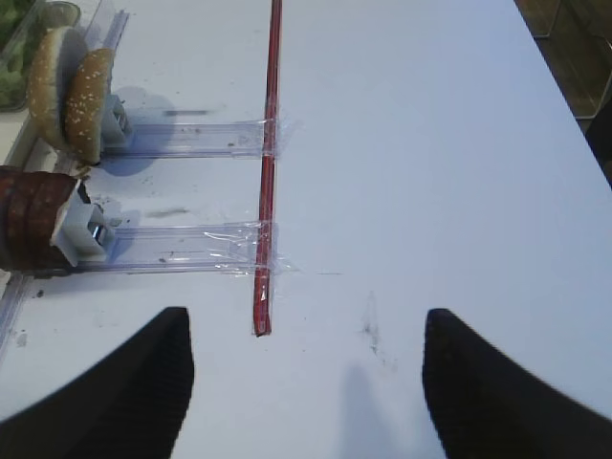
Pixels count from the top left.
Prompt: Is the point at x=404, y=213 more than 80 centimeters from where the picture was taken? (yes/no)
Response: no

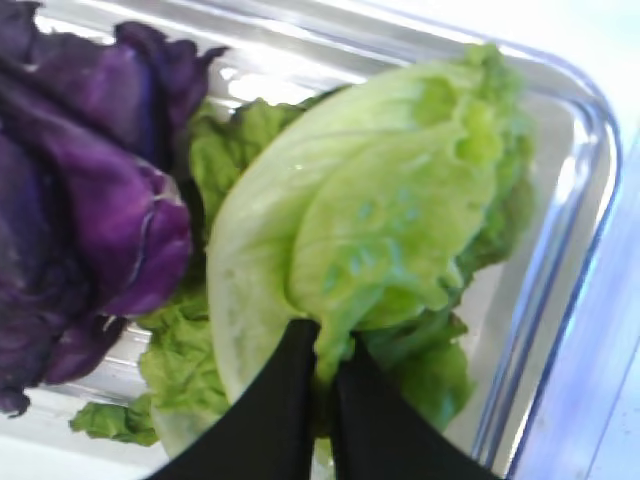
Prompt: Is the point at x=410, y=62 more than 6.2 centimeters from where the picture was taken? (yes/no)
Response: yes

